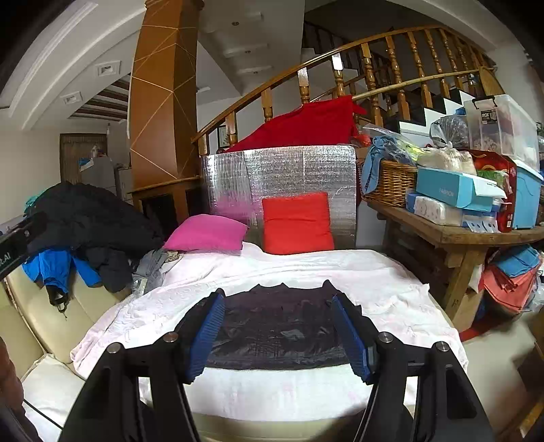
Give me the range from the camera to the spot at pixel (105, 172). 295 cm
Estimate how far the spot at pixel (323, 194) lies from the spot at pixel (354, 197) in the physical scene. 21 cm
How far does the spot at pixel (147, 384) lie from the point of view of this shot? 38 cm
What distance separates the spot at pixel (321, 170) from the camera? 124 cm
